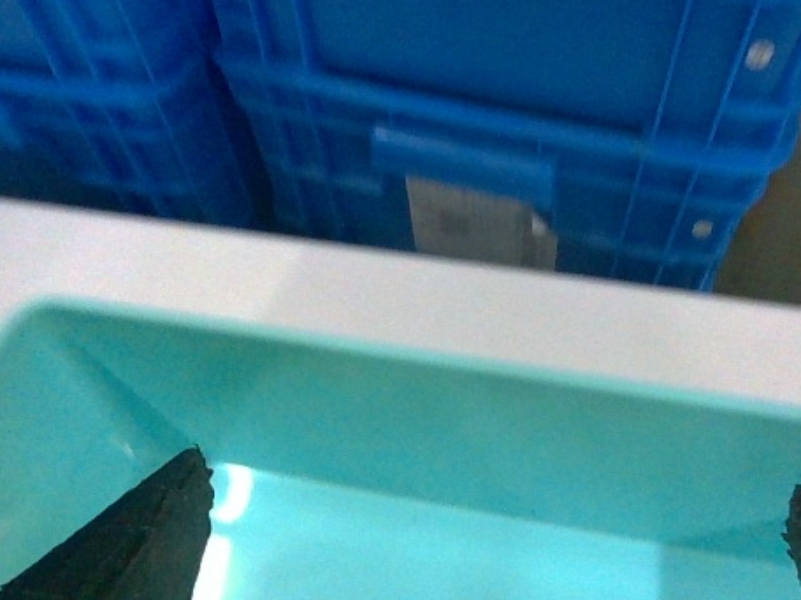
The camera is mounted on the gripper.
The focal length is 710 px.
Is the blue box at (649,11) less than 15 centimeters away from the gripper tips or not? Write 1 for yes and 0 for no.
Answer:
0
